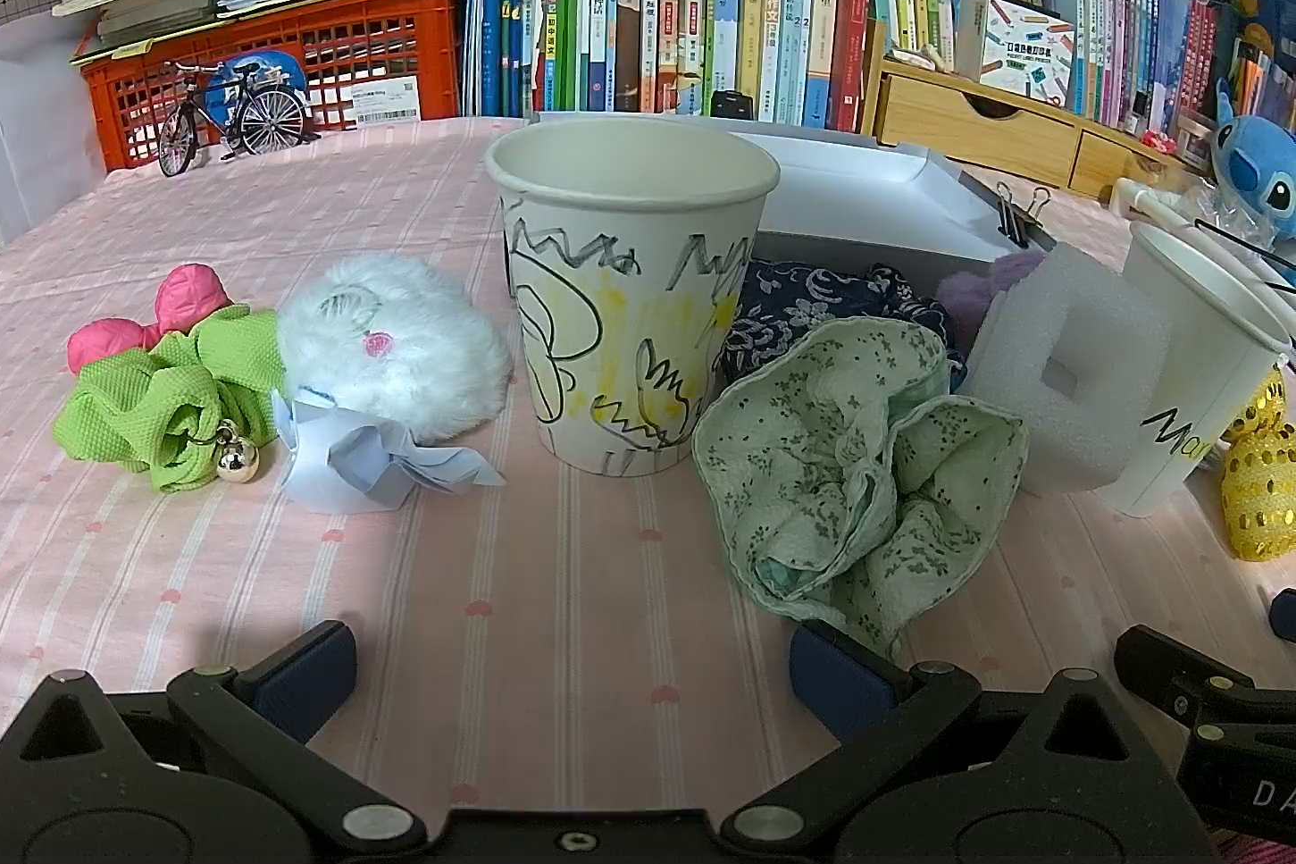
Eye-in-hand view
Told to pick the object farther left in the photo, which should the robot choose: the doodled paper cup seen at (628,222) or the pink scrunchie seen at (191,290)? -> The pink scrunchie.
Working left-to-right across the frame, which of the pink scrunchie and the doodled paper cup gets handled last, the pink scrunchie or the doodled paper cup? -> The doodled paper cup.
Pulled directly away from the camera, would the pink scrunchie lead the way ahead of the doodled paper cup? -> Yes.
